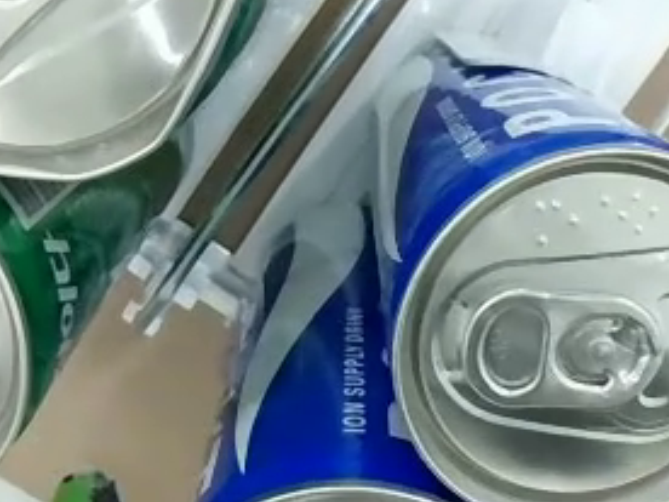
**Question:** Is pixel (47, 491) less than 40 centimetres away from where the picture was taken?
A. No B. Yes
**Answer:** B

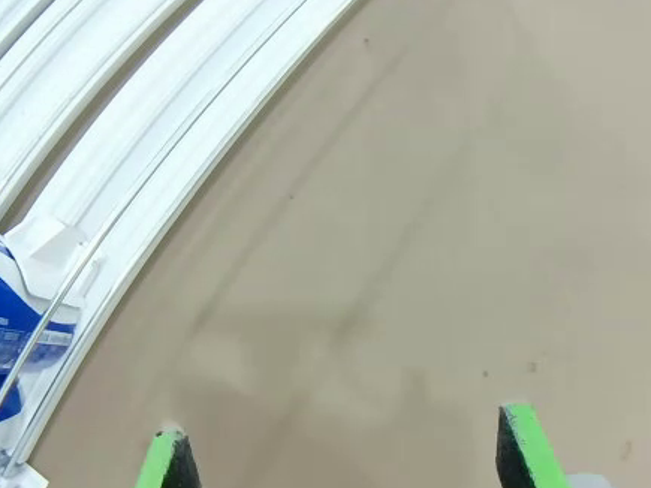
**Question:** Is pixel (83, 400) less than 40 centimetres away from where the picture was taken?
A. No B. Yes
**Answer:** B

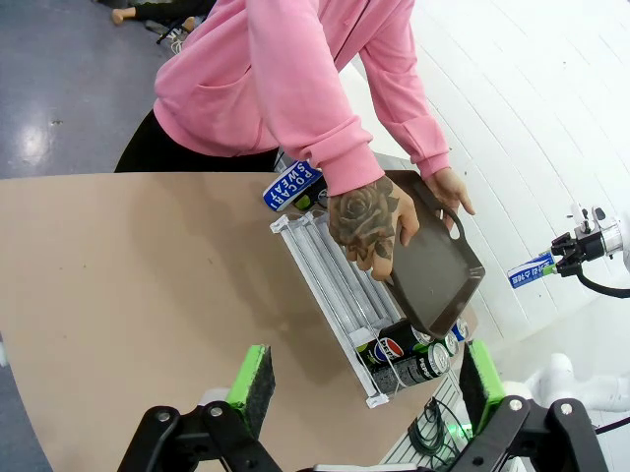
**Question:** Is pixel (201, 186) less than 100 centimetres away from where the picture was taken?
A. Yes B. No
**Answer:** A

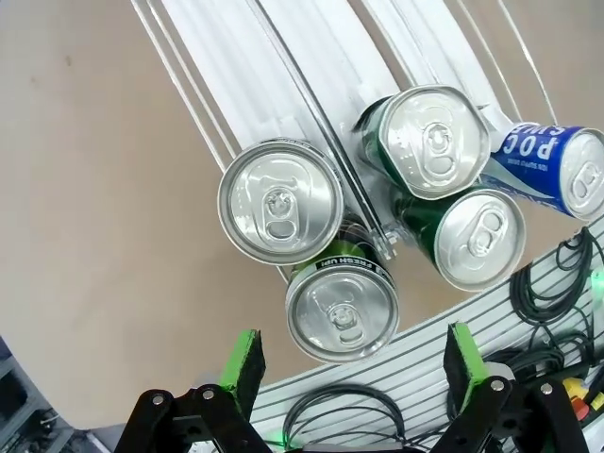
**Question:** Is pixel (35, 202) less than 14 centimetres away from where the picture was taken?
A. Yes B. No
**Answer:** B

